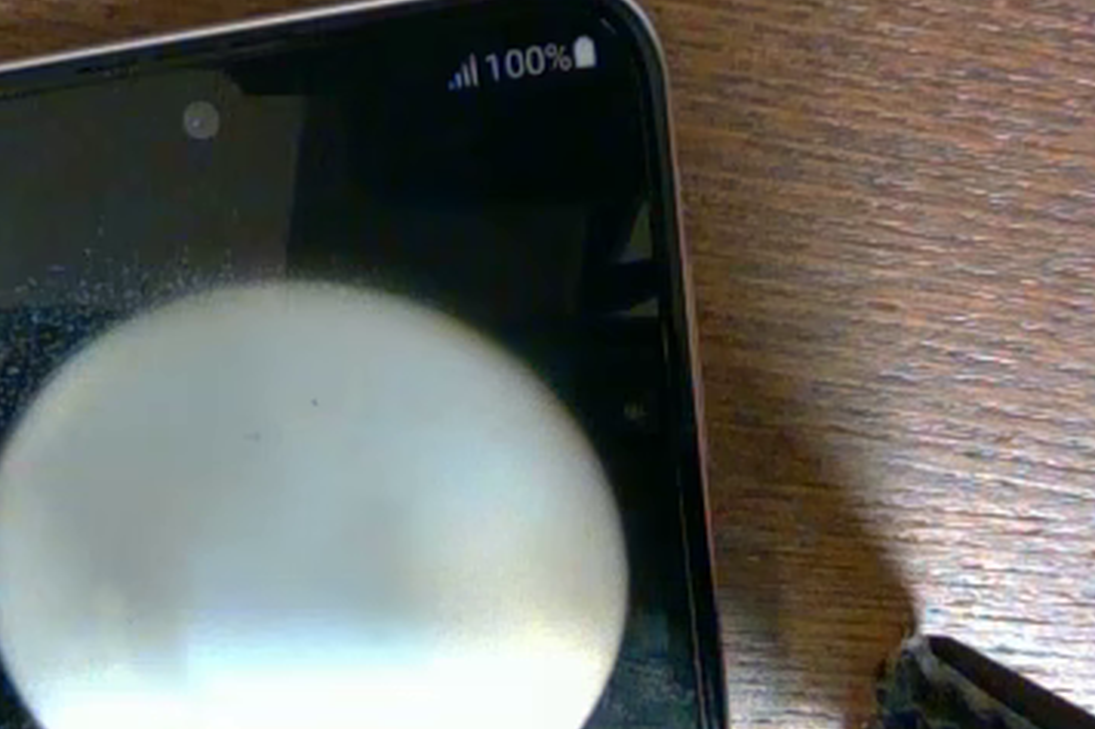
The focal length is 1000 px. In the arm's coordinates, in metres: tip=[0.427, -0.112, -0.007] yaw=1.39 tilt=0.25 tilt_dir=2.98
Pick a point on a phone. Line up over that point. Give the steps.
Phone: pixel (404, 143)
Going straight down, the gripper lands at: (426, 681)
Gap right in the image ≈ -0.002 m
Gap up in the image ≈ 0.050 m
Image right, in the arm's axes = (cos(yaw), sin(yaw)) = (cos(1.39), sin(1.39)) = (0.180, 0.984)
Image up, in the arm's axes = (-sin(yaw), cos(yaw)) = (-0.984, 0.180)
Move = gap right · image right + gap up · image up = -0.002 · (0.180, 0.984) + 0.050 · (-0.984, 0.180) = (-0.050, 0.007) m
Target = tip + move = (0.427, -0.112) + (-0.050, 0.007) = (0.377, -0.105) m
Distance to move = √((-0.050)² + 0.007²) = 0.050 m
Lined up already (within 0.02 m)? 0.050 ≥ 0.02, so no
